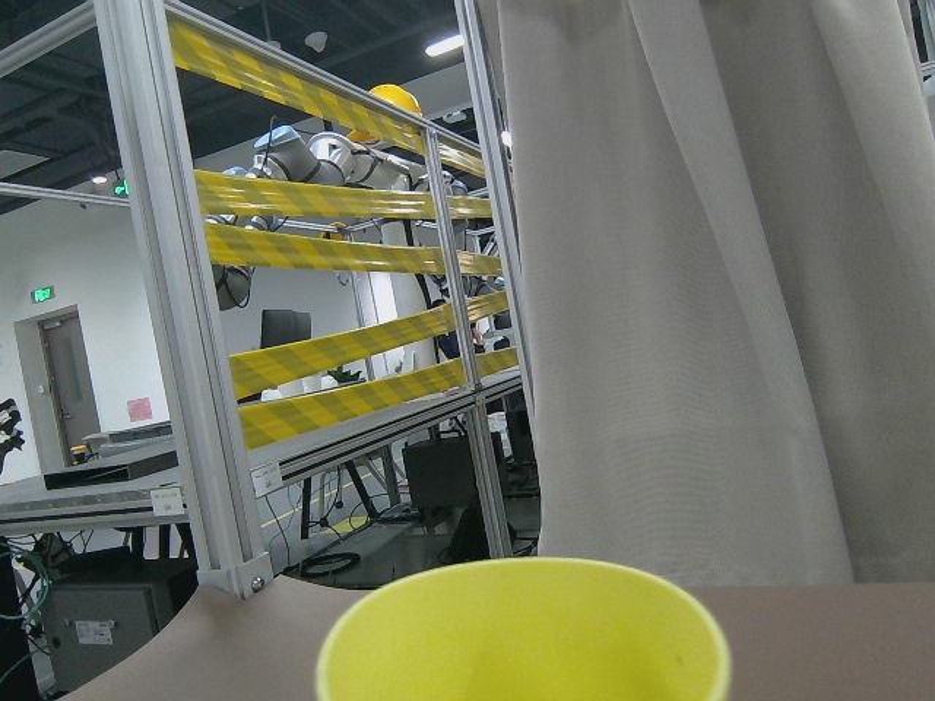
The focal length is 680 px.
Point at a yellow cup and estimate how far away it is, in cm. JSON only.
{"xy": [528, 628], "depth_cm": 16.9}
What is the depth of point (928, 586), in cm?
28.8
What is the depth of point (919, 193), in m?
0.69
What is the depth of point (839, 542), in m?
0.76
